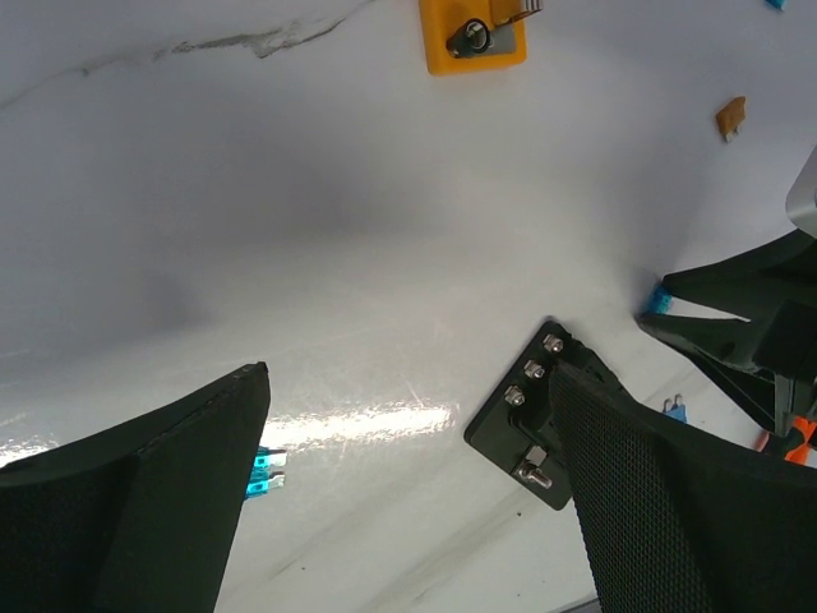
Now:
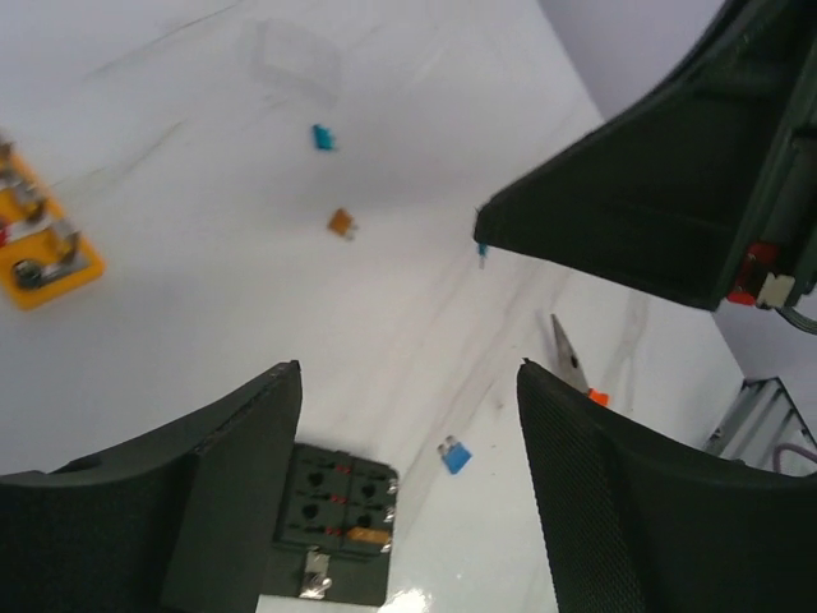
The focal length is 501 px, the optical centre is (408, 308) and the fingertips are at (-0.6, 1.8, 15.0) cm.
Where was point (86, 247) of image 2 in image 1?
[520, 29]
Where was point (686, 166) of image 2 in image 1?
out of view
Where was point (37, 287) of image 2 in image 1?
[465, 58]
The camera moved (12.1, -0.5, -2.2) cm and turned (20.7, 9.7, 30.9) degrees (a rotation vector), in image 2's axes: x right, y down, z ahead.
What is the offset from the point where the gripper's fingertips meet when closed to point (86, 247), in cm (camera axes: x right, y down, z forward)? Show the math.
Match in image 1: (520, 29)
Lens distortion: small
Without the rotation = (520, 29) rotated by (-20.7, -9.7, -30.9) degrees = (334, 233)
Shift in x = 334 - 86 = 248 px
Pixels from centre = 334 - 408 = -74 px
Depth = (focal length × move right - pixels from centre × move ahead) / shift = (501 × 12.1 - (-74) × (-2.2)) / 248 = (6062.1 - 162.8) / 248 = 5899.3 / 248 = 23.8 cm
Right of the camera ≈ -15.5 cm
Down from the camera ≈ -3.0 cm
From the fingertips = (right, down, depth) - fingertips = (-15.5, -3.0, 23.8) - (-0.6, 1.8, 15.0) = (-14.9, -4.8, 8.8) cm
Between the fingers? no
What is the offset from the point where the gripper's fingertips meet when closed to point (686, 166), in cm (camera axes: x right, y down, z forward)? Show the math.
Match in image 1: out of view, so can't triangulate
Depth ≈ 14.8 cm
Right of the camera = (x - centre x) × depth / focal length = (686 - 408) × 14.8 / 501 = 8.2 cm
Down from the camera = (y - centre y) × depth / focal length = (166 - 308) × 14.8 / 501 = -4.2 cm
From the fingertips = (right, down, depth) - fingertips = (8.2, -4.2, 14.8) - (-0.6, 1.8, 15.0) = (8.8, -6.0, -0.2) cm
Between the fingers? no
